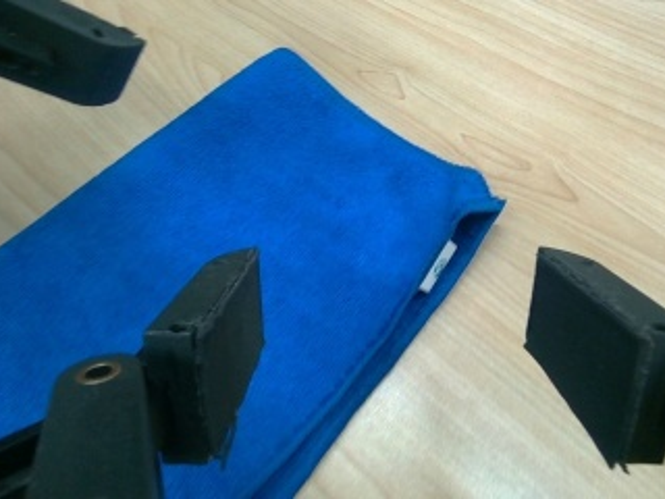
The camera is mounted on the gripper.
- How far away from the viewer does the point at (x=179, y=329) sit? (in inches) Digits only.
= 2.8
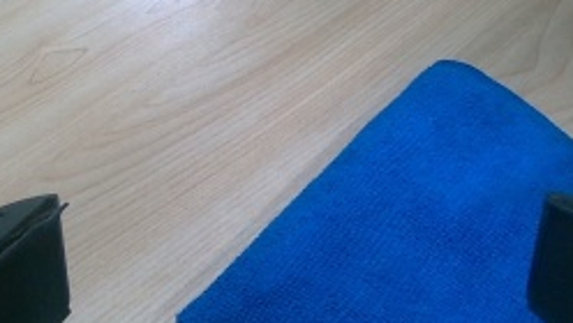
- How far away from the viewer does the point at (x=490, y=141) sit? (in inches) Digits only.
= 7.4
